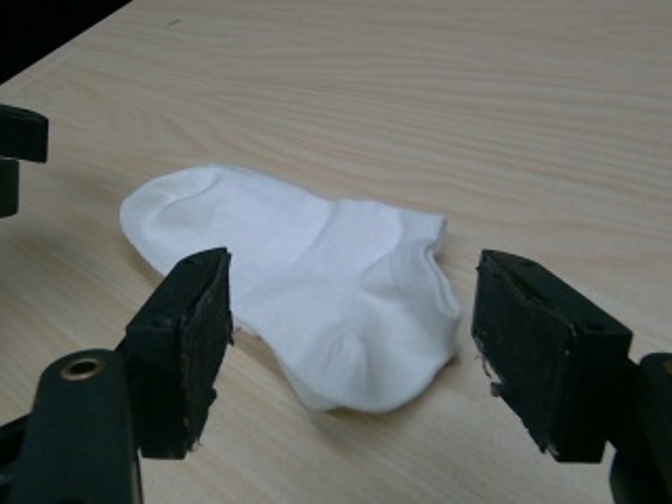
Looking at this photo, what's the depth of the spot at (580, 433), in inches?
The camera is 2.8 in from the spot at (580, 433).
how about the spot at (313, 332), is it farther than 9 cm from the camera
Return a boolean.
True
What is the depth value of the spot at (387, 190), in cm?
About 23.6 cm.
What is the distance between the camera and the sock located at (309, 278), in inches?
It's roughly 7.6 in from the lens.
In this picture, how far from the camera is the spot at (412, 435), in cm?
Roughly 15.8 cm from the viewpoint.
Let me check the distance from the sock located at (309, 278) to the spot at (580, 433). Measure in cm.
Around 13.4 cm.
